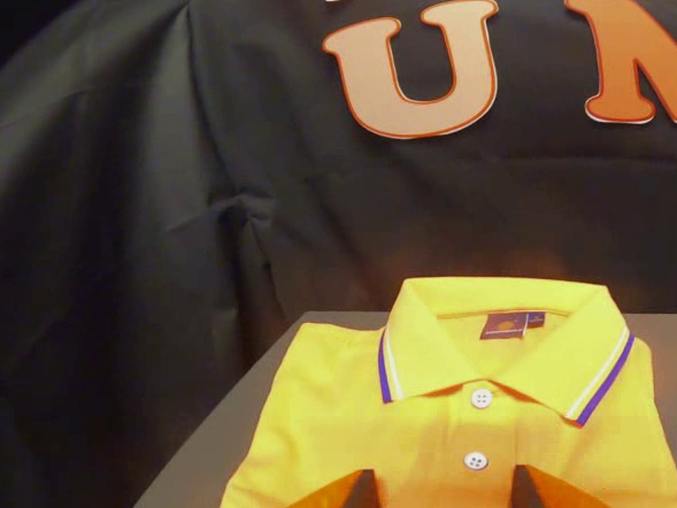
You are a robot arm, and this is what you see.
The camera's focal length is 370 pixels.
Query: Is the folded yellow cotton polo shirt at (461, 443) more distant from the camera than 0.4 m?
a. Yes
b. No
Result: b
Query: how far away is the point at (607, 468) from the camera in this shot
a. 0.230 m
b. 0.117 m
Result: b
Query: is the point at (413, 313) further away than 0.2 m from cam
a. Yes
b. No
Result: a
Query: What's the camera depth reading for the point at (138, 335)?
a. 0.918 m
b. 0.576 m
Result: b
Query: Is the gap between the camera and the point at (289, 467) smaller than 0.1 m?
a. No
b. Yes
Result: a
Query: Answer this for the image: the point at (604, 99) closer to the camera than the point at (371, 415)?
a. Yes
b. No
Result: b
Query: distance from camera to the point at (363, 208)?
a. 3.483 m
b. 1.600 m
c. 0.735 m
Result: c
